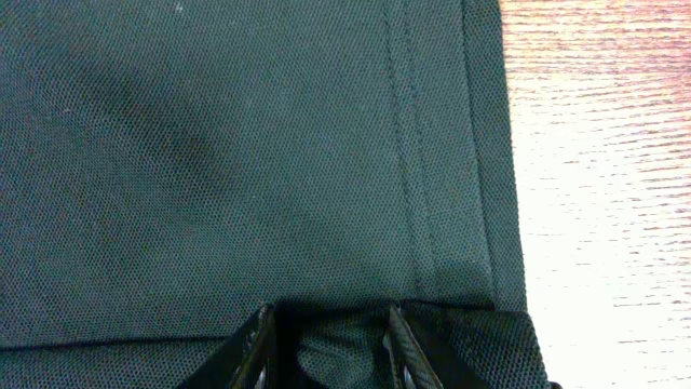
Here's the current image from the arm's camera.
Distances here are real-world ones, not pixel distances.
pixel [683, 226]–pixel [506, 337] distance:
6.1 cm
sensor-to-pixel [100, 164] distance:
9.5 cm
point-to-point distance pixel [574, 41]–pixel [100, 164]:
13.3 cm
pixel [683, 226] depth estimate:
9.7 cm
